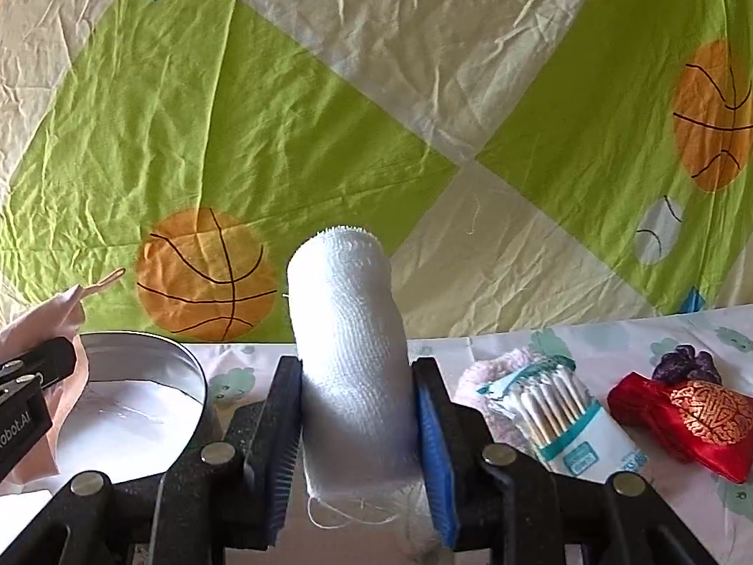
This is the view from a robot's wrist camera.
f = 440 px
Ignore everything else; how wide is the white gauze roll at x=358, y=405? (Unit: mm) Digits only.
27
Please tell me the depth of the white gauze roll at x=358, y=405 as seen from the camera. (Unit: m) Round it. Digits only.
0.10
